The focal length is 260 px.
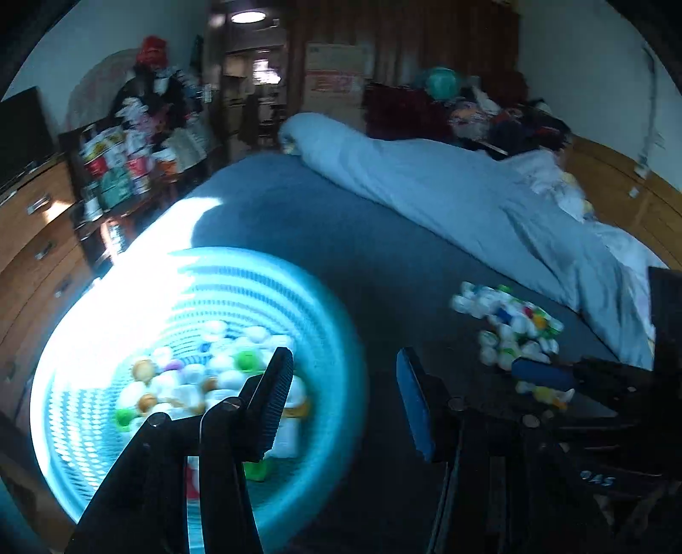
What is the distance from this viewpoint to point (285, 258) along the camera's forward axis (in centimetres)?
48.4

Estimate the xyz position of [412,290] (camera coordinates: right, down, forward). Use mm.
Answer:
(128, 5, 456)

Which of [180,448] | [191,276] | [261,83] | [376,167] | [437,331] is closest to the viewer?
[180,448]

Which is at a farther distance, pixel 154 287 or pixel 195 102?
pixel 195 102

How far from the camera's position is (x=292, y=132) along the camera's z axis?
3.260 feet

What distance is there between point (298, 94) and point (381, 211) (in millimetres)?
1323

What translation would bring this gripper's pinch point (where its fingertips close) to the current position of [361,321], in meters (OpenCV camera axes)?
(0.030, 0.016, 0.256)

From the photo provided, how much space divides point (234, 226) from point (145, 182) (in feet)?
3.034

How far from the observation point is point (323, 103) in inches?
52.50

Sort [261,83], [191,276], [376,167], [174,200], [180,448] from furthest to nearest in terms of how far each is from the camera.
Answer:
[261,83], [174,200], [376,167], [191,276], [180,448]

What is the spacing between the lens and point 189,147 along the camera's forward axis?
4.056 ft

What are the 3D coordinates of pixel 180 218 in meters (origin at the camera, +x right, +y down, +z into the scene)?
(-0.414, -0.178, 0.568)

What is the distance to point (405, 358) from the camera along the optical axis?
10.4 cm

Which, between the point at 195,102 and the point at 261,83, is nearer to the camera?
the point at 195,102

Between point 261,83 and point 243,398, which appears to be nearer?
point 243,398

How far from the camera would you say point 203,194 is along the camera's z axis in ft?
2.276

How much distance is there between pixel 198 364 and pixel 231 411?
227 millimetres

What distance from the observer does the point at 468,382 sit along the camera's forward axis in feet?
1.031

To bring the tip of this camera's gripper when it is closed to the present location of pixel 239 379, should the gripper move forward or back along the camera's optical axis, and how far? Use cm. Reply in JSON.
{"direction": "forward", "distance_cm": 10.4}

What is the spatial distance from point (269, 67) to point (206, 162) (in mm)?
2479

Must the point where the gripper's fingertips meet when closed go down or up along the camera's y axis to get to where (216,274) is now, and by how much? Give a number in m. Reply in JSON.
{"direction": "up", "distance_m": 0.051}

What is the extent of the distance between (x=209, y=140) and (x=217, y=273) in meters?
1.777

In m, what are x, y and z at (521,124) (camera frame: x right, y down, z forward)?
(1.131, -1.020, 1.101)

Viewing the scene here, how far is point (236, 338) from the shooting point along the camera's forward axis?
28.9 cm

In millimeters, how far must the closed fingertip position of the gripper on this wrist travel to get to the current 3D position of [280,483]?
144

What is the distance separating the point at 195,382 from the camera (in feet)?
0.741
